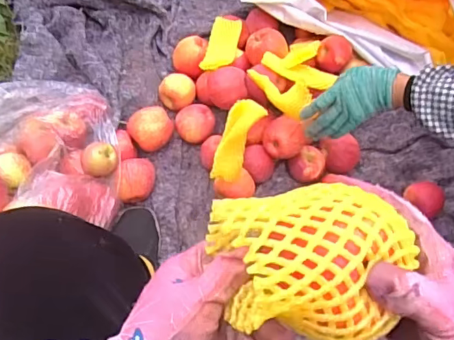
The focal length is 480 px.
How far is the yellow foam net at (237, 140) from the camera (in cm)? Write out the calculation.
Edge pixels: (252, 99), (214, 179)
Actual size ≈ 15.2 cm
Size in the image = √((252 − 214)² + (179 − 99)²) = 89 px
Depth = focal length × actual size / size in the image = 480 × 15.2 / 89 = 82.0 cm
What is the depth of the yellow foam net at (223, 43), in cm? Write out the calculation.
Edge pixels: (223, 16), (204, 70)
Actual size ≈ 11.8 cm
Size in the image = √((223 − 204)² + (70 − 16)²) = 57 px
Depth = focal length × actual size / size in the image = 480 × 11.8 / 57 = 99.4 cm
